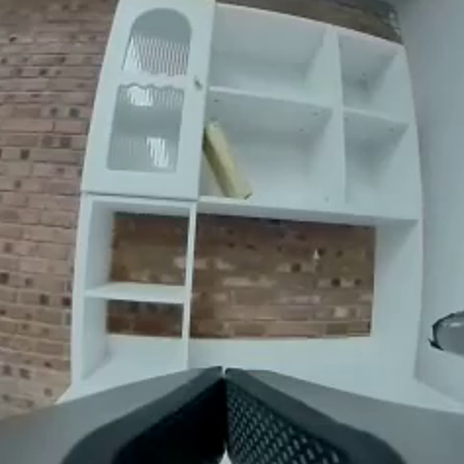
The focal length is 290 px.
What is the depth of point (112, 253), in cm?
100.4
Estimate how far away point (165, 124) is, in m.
0.758
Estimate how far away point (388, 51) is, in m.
0.925
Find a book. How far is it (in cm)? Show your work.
Position in the image: (222, 163)
Endpoints: (205, 125), (239, 198)
Size in the image = sqrt((239 - 205)^2 + (198 - 125)^2) = 81 px
Real size: about 22.3 cm
Depth = focal length * real size / size in the image = 290 * 22.3 / 81 = 79.8 cm
